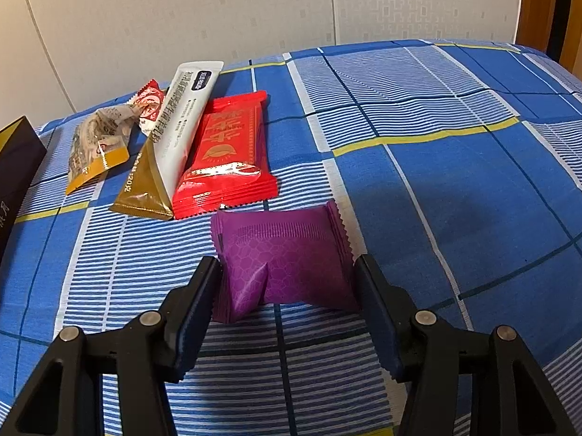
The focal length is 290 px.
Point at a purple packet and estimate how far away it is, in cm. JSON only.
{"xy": [276, 257], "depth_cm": 10.8}
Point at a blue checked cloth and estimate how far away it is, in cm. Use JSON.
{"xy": [498, 193], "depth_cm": 13.7}
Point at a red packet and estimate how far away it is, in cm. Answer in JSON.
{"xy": [229, 172], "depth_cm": 16.0}
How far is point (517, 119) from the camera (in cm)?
18.0
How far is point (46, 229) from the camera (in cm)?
16.8
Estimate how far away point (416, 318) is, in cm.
7.3
